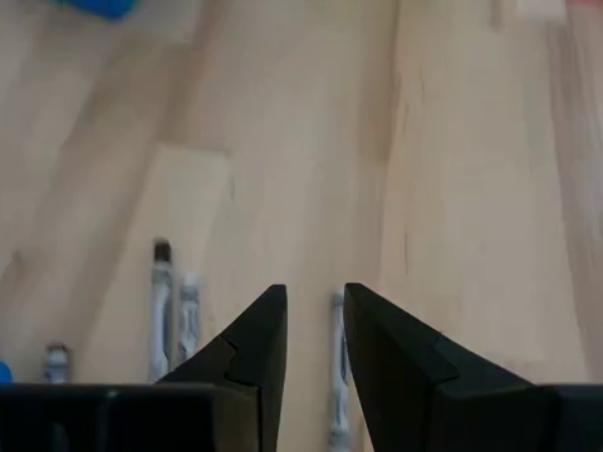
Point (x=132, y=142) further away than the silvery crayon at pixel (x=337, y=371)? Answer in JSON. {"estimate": true}
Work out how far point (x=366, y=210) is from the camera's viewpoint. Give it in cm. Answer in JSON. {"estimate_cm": 23.2}
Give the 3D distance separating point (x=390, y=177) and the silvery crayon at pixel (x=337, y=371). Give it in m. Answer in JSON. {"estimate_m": 0.115}
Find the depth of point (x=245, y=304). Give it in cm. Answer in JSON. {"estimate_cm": 20.1}
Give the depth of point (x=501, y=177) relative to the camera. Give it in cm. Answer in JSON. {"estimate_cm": 25.5}
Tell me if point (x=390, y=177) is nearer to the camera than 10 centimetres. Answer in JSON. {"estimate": false}
